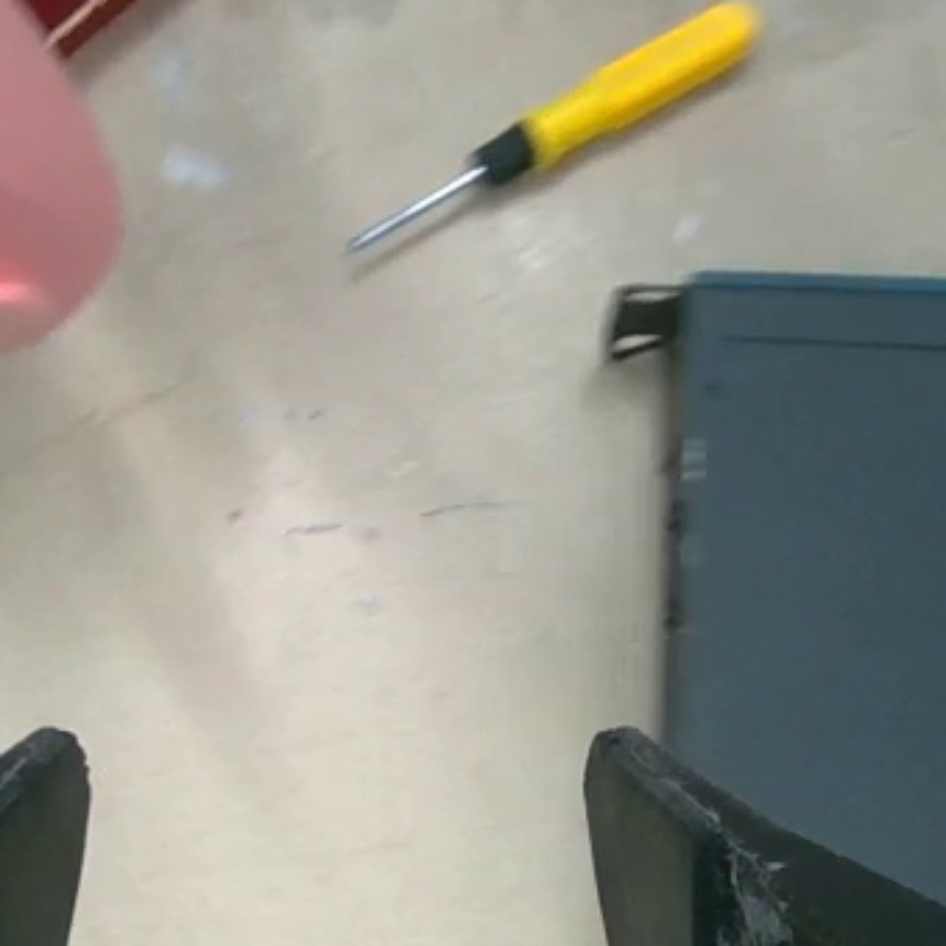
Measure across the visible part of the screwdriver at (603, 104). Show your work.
Real size ≈ 14.7 cm
Opposite edges: (346, 248), (758, 18)
Size in pixels = sqrt((758 - 346)^2 + (248 - 18)^2) = 472 px
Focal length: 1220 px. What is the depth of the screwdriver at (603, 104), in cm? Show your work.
Distance from the camera = focal length * real size / size in pixels = 1220 * 14.7 / 472 = 38.0 cm
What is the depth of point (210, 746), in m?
0.367
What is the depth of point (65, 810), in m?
0.137
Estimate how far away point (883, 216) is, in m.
0.378
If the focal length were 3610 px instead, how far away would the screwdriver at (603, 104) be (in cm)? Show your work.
Distance from the camera = focal length * real size / size in pixels = 3610 * 14.7 / 472 = 112.4 cm
